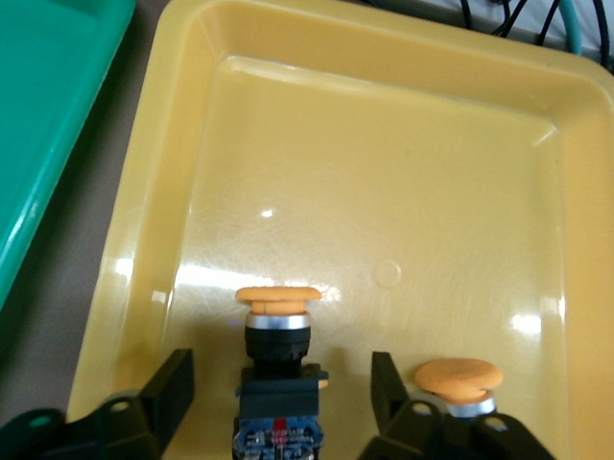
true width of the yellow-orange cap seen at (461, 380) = 3.8 centimeters.
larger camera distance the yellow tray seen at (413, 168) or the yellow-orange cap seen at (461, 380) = The yellow tray.
